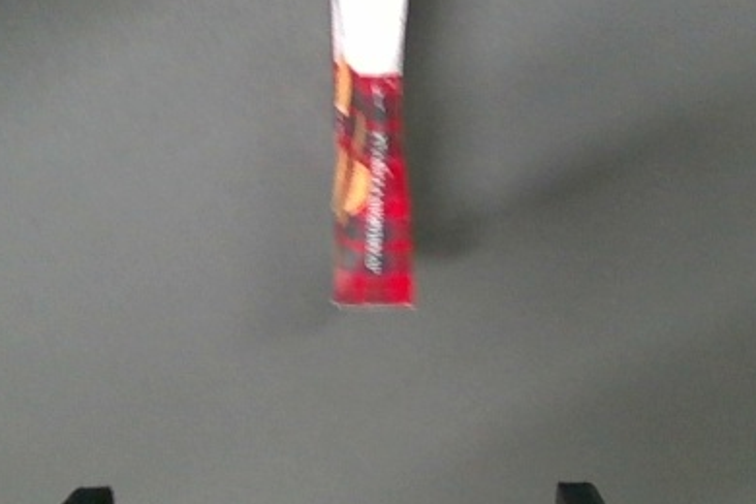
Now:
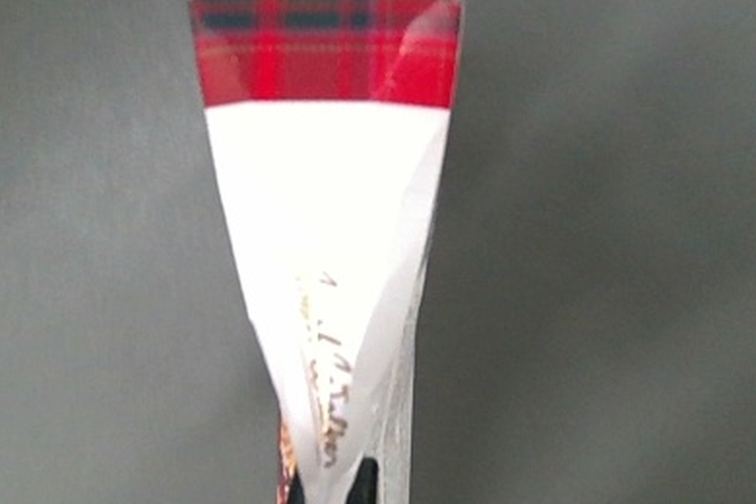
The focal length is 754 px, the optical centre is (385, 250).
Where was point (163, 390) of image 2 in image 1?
[265, 110]
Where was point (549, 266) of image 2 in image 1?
[506, 82]
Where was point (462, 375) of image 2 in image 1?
[442, 138]
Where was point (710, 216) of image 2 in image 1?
[608, 71]
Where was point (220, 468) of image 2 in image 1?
[287, 165]
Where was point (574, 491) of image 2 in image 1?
[495, 227]
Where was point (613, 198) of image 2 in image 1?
[552, 48]
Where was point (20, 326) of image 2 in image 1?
[190, 53]
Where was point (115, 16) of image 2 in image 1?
out of view
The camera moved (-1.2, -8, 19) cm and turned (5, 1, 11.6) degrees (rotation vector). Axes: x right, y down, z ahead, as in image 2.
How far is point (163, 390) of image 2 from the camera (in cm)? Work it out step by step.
In image 1: (265, 110)
Lens distortion: small
Without the rotation = (265, 110) rotated by (-5, -1, -11.6) degrees = (234, 204)
Parallax in y = 204 − 390 = -186 px
Pixels from centre = 204 − 250 = -46 px
Depth = (focal length × move down − pixels from centre × move ahead) / parallax = (754 × (-8) − (-46) × 19) / (-186) = (-6032 − (-874)) / (-186) = -5158 / (-186) = 27.7 cm
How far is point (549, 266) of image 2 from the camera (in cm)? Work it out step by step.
In image 1: (506, 82)
Lens distortion: small
Without the rotation = (506, 82) rotated by (-5, -1, -11.6) degrees = (462, 131)
Parallax in y = 131 − 266 = -135 px
Pixels from centre = 131 − 250 = -119 px
Depth = (focal length × move down − pixels from centre × move ahead) / parallax = (754 × (-8) − (-119) × 19) / (-135) = (-6032 − (-2261)) / (-135) = -3771 / (-135) = 27.9 cm
